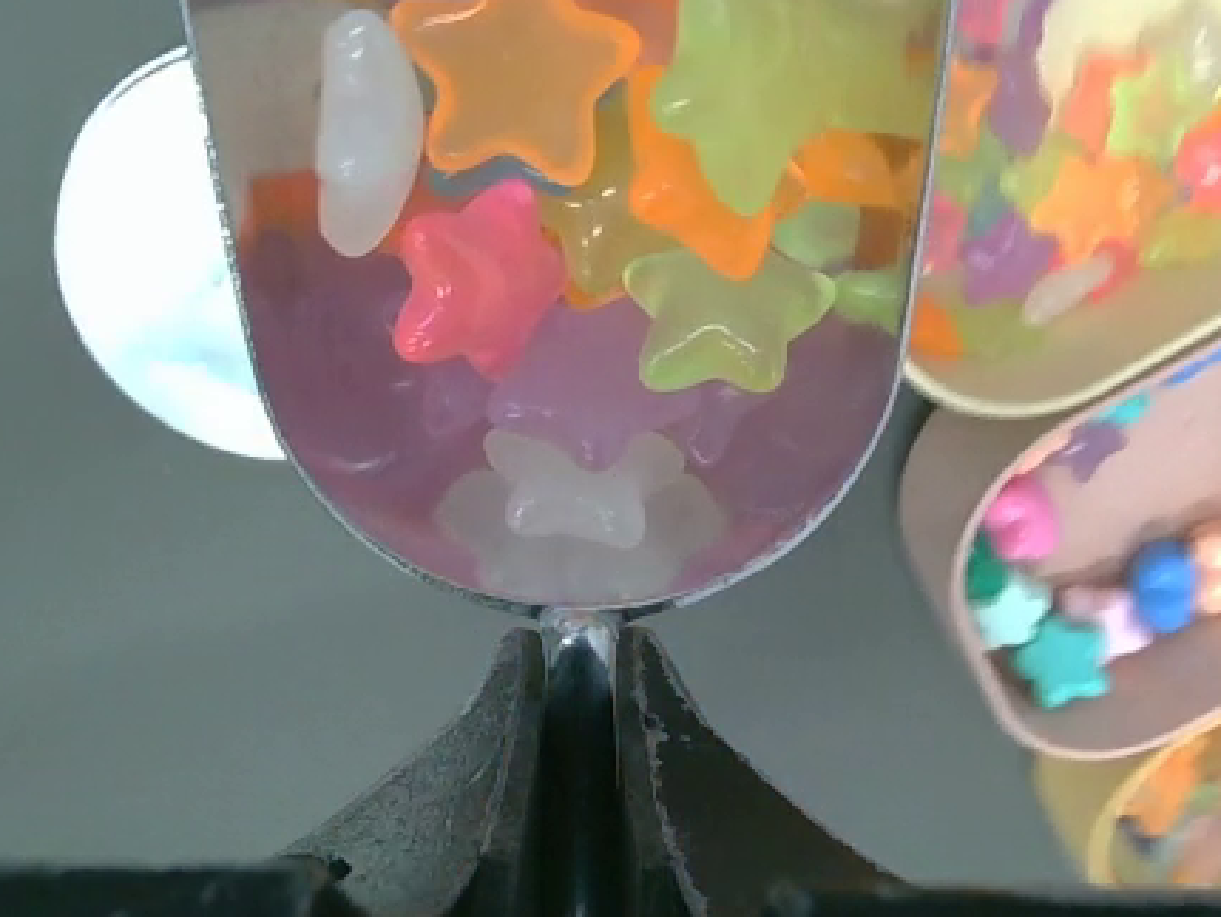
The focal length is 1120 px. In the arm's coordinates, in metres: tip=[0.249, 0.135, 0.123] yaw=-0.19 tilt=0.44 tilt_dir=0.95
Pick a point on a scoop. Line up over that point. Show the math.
Scoop: pixel (575, 92)
Going straight down, the gripper lands at: (496, 370)
Error right in the picture ≈ -0.005 m (measured in the arm's xy plane; from this camera angle, the point appears right of the landing spot)
Error up in the picture ≈ 0.074 m
Picture right, in the arm's axes = (cos(yaw), sin(yaw)) = (cos(-0.19), sin(-0.19)) = (0.982, -0.189)
Picture up, in the arm's axes = (-sin(yaw), cos(yaw)) = (0.189, 0.982)
Move = error right · picture right + error up · picture up = -0.005 · (0.982, -0.189) + 0.074 · (0.189, 0.982) = (0.009, 0.074) m
New position = tip + move = (0.249, 0.135) + (0.009, 0.074) = (0.258, 0.209) m
Distance to move = √(0.009² + 0.074²) = 0.075 m
Lined up already (within 0.02 m)? 0.075 ≥ 0.02, so no
